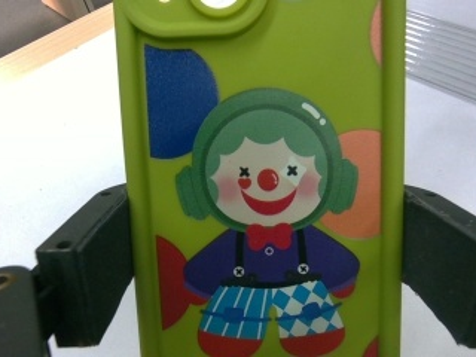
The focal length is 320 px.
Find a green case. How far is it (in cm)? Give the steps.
Location: (261, 88)
Endpoints: (128, 178), (402, 178)
Span in pixels = 402 − 128 = 274 px
Actual span ≈ 6.4 cm
Distance = focal length × actual span / span in pixels = 320 × 6.4 / 274 = 7.5 cm
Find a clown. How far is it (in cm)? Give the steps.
Location: (269, 176)
Endpoints: (265, 89), (269, 326)
Span in pixels = √((269 − 265)² + (326 − 89)²) = 237 px
Actual span ≈ 5.6 cm
Distance = focal length × actual span / span in pixels = 320 × 5.6 / 237 = 7.6 cm
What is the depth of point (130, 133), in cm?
7.3
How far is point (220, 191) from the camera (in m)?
0.075
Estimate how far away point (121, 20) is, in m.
0.070
